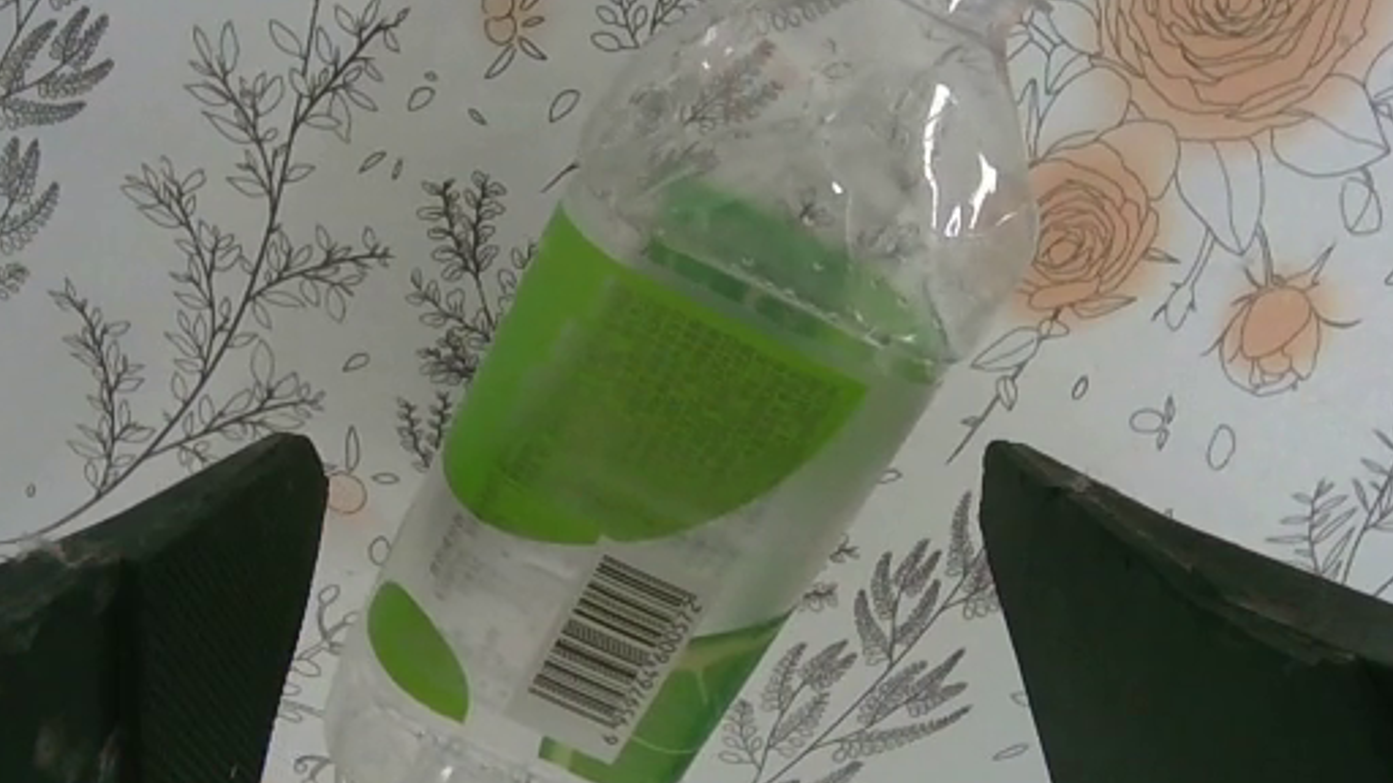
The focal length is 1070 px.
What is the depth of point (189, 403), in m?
0.20
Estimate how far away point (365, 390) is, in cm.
19.6
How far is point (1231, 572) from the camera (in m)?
0.10
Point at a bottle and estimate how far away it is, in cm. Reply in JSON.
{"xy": [790, 229], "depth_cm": 12.6}
